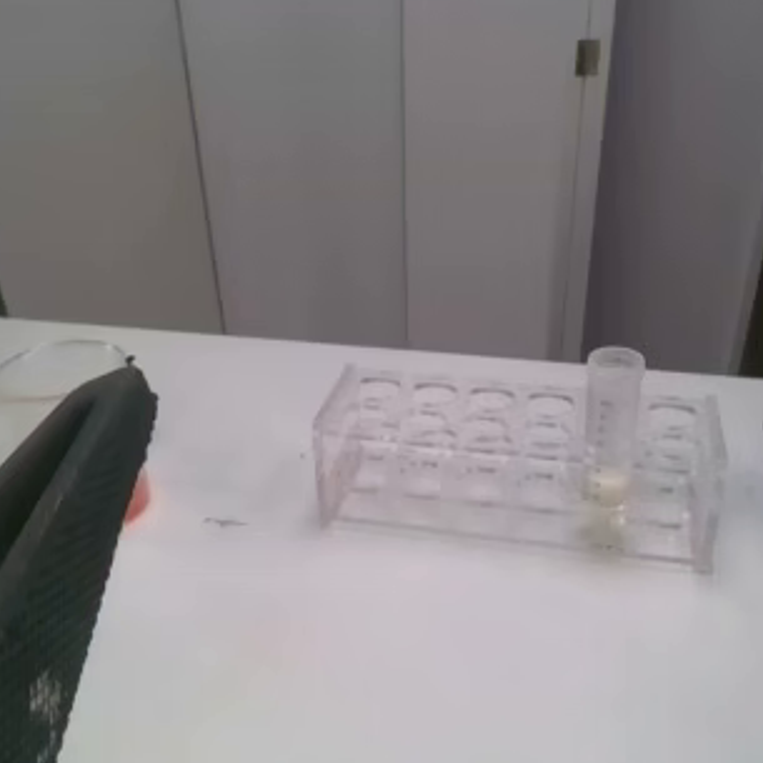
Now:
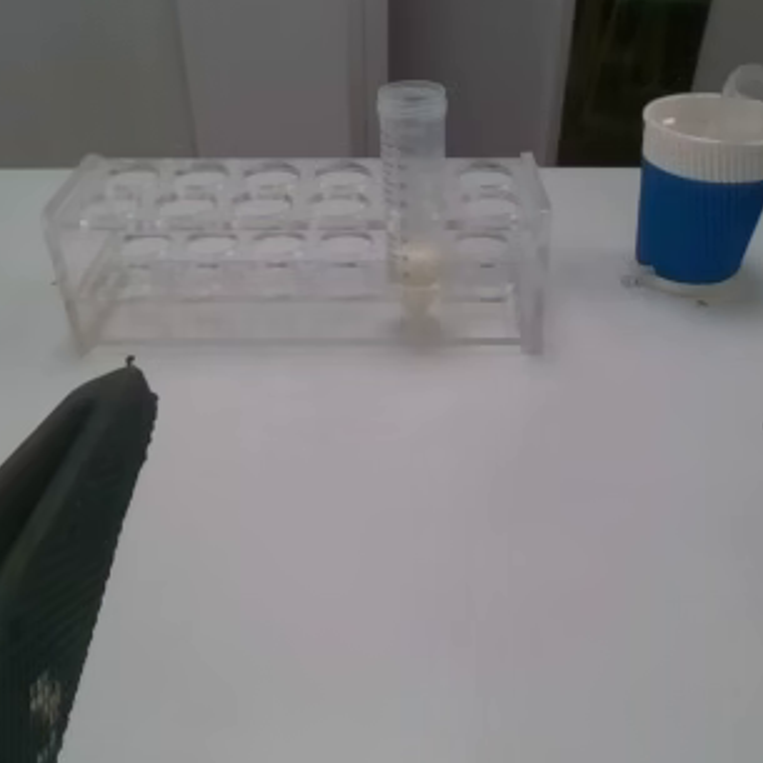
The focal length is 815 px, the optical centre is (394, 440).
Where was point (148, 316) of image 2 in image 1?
[378, 501]
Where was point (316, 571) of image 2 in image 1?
[501, 755]
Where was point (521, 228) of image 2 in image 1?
[701, 470]
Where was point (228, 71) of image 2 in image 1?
[445, 230]
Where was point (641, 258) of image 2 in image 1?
out of view
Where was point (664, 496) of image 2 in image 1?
out of view
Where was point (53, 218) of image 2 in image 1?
[320, 425]
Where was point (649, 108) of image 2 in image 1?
out of view
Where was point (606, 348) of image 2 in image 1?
out of view
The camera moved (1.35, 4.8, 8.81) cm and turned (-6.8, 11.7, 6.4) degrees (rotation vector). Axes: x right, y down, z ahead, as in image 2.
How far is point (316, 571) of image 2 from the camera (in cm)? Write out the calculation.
Match in image 1: (501, 755)
Lens distortion: small
Without the rotation = (501, 755) rotated by (6.8, -11.7, -6.4) degrees = (361, 642)
Disparity in y = 642 − 571 = 71 px
Pixels from centre = 642 − 440 = 202 px
Depth = (focal length × move down − pixels from centre × move ahead) ÷ disparity = (815 × 4.8 − 202 × 8.81) ÷ 71 = (3912 − 1779.62) ÷ 71 = 2132.38 ÷ 71 = 30.0 cm
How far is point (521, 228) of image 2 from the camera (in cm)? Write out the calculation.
Match in image 1: (701, 470)
Lens distortion: small
Without the rotation = (701, 470) rotated by (6.8, -11.7, -6.4) degrees = (519, 350)
Disparity in y = 350 − 228 = 122 px
Pixels from centre = 350 − 440 = -90 px
Depth = (focal length × move down − pixels from centre × move ahead) ÷ disparity = (815 × 4.8 − (-90) × 8.81) ÷ 122 = (3912 − (-792.9)) ÷ 122 = 4704.9 ÷ 122 = 38.6 cm
